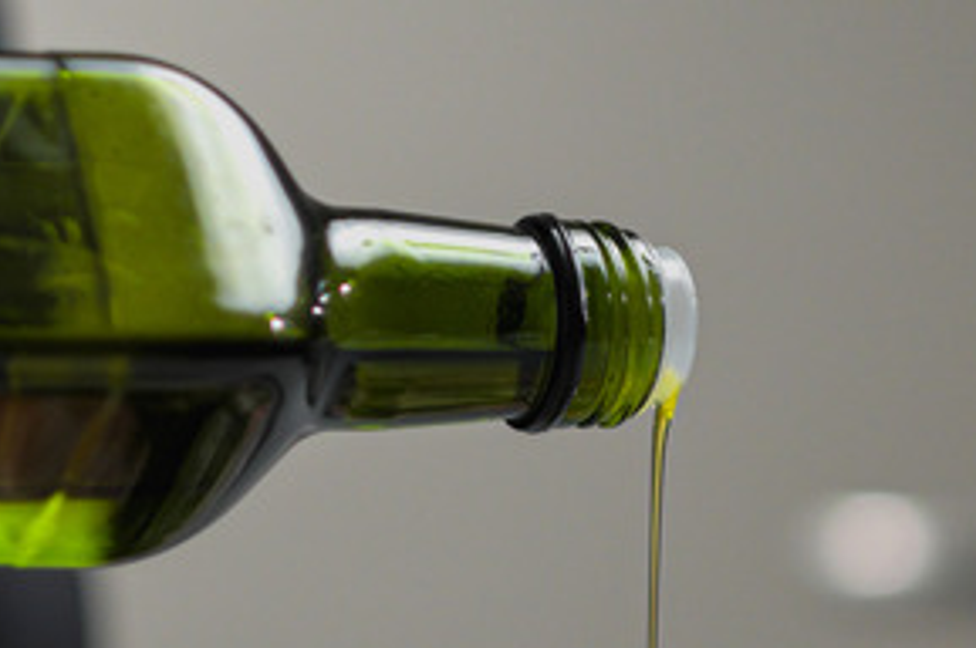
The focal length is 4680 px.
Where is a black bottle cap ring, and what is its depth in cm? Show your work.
Location: (569, 325)
Endpoints: (552, 426), (558, 221)
Apparent span = sqrt((558 - 552)**2 + (426 - 221)**2) = 205 px
Actual span ~ 3.3 cm
Distance = focal length * actual span / apparent span = 4680 * 3.3 / 205 = 75.3 cm
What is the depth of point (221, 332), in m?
0.728
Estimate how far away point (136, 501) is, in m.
0.738
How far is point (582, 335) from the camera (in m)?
0.745
